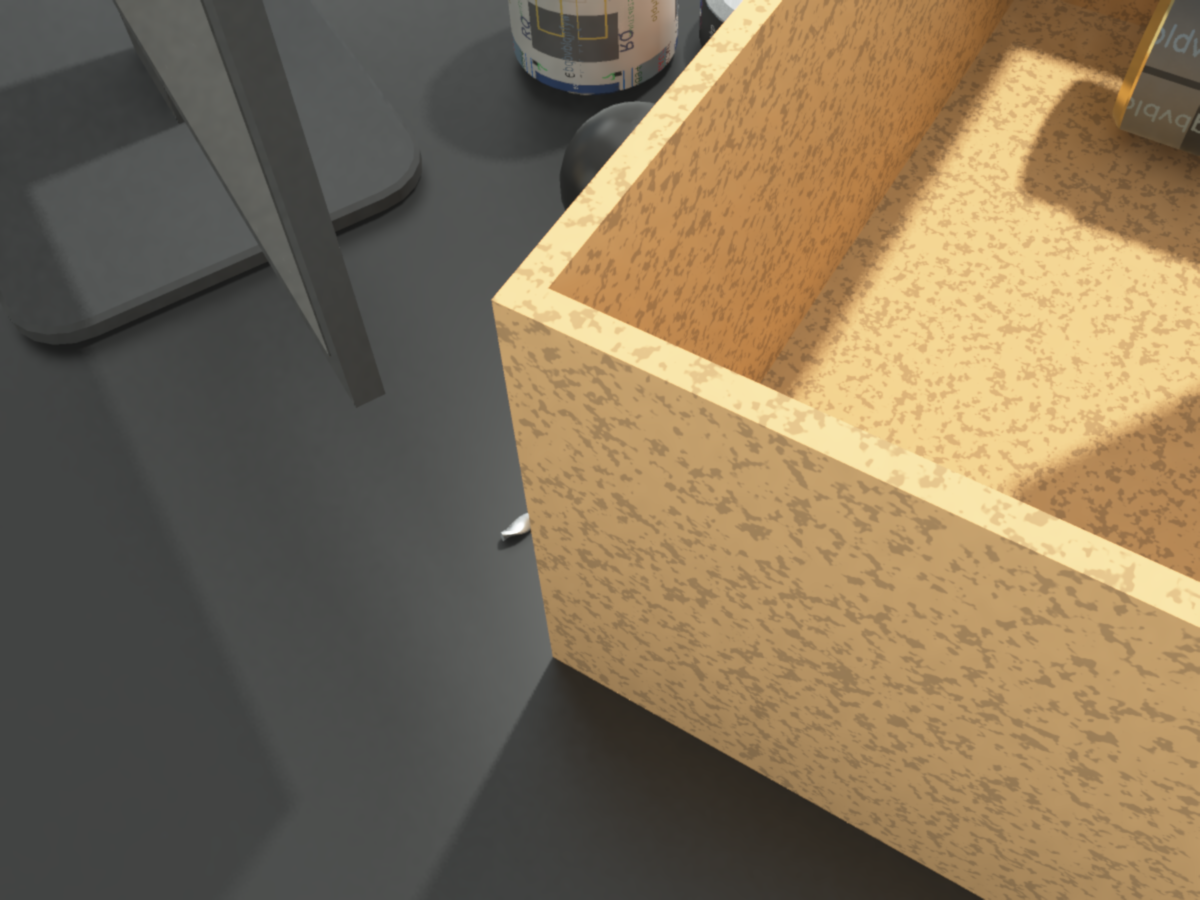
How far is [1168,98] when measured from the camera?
44.9 centimetres

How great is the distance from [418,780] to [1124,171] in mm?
351

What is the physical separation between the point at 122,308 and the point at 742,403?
31.0 centimetres

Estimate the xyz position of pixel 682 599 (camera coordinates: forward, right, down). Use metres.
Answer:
(0.296, 0.020, 0.036)

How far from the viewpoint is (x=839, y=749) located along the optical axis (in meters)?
0.314

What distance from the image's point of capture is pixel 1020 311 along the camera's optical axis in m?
0.445

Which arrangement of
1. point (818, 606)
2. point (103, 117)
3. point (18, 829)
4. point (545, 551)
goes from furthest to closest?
point (103, 117) → point (18, 829) → point (545, 551) → point (818, 606)

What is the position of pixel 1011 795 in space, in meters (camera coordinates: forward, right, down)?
(0.279, 0.093, 0.078)

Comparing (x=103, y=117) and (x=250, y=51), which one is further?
(x=103, y=117)

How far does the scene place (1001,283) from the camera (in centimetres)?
45.2

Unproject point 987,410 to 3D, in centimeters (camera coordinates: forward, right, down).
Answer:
(42.2, 13.3, -1.4)

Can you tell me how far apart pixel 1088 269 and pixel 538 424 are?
0.275 m

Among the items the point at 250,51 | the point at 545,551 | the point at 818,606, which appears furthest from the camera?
the point at 545,551

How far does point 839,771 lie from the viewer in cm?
32.5

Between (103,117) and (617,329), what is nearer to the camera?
(617,329)

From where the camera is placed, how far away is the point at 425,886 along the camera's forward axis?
0.345m

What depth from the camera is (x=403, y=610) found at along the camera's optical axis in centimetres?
39.2

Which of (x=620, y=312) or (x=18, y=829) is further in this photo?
(x=18, y=829)

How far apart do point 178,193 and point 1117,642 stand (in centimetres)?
39.7

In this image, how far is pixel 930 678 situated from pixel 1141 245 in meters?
0.271

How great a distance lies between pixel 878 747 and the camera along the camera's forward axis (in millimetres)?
299

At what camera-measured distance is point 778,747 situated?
33.6 centimetres

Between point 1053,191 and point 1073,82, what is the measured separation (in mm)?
65
